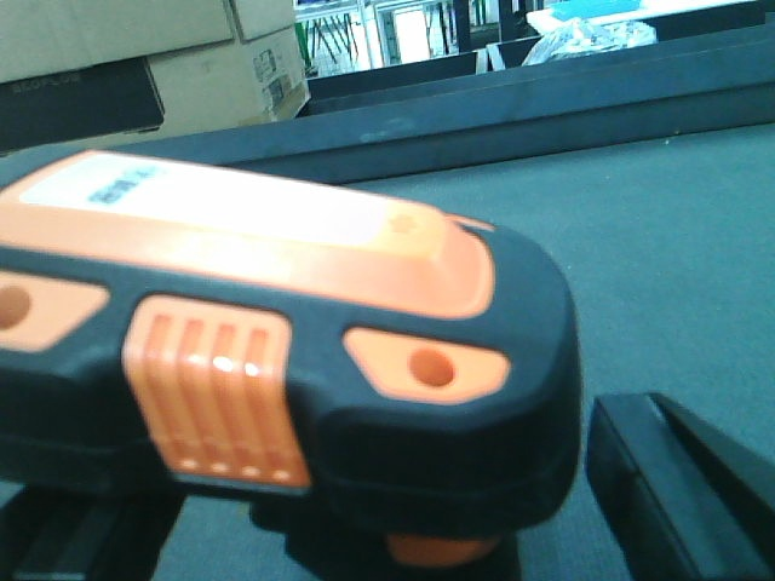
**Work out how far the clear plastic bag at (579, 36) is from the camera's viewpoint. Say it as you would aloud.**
One thousand three hundred eighteen millimetres.

